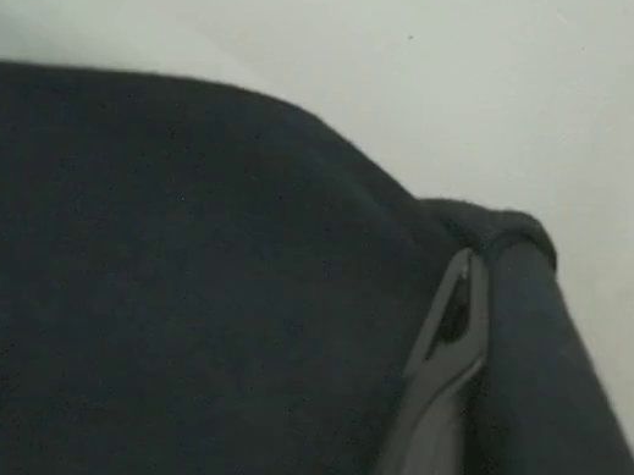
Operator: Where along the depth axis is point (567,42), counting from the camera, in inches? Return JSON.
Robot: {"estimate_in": 7.1}
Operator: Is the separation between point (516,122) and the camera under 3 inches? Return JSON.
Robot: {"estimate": false}
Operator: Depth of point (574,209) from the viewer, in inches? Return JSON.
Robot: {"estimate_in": 8.4}
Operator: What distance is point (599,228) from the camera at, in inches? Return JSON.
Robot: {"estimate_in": 8.4}
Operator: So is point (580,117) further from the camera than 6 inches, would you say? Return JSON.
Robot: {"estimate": true}
